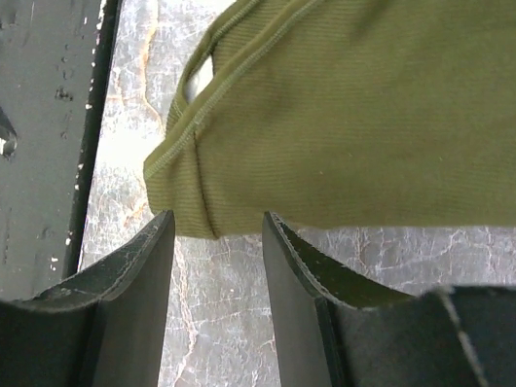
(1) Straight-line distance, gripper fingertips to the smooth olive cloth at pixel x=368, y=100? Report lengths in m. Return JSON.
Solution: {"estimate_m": 0.082}
